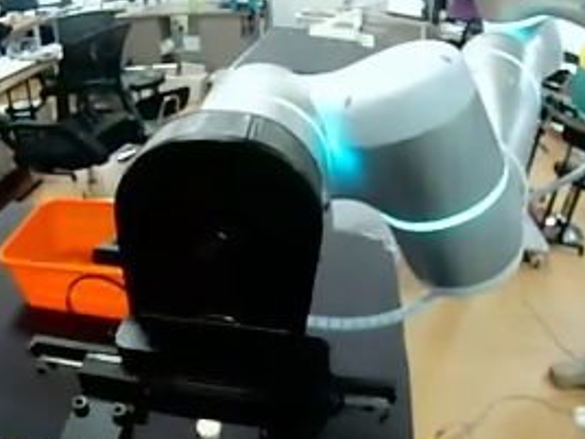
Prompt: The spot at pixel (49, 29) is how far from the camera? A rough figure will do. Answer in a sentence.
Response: In camera coordinates, the spot at pixel (49, 29) has a depth of 4.4 meters.

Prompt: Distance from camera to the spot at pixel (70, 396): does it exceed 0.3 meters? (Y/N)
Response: Y.

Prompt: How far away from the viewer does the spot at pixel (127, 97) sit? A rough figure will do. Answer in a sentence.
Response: The depth of the spot at pixel (127, 97) is 1.9 meters.

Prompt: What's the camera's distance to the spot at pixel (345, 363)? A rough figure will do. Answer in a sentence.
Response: From the look of it, the spot at pixel (345, 363) is 0.5 meters from the camera.

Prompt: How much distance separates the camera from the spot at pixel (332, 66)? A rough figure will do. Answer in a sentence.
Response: The range from the camera to the spot at pixel (332, 66) is 1.8 meters.

